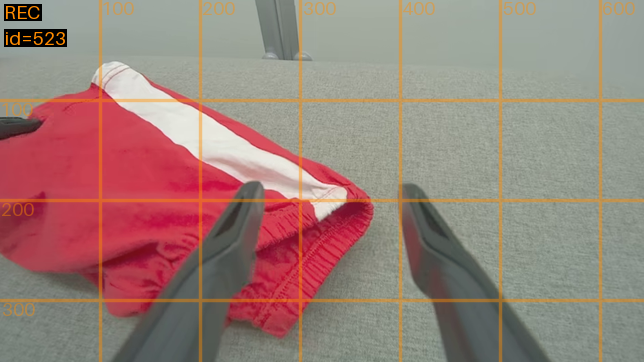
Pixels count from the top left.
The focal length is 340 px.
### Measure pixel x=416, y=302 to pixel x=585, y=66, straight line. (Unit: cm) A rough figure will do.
70

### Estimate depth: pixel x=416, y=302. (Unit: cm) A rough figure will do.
19

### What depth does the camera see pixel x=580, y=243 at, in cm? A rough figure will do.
21

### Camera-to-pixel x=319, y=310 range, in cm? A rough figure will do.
19

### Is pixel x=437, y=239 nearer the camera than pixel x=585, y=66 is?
yep

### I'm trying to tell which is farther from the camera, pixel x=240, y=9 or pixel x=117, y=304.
pixel x=240, y=9

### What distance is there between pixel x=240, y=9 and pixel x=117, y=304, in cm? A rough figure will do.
64

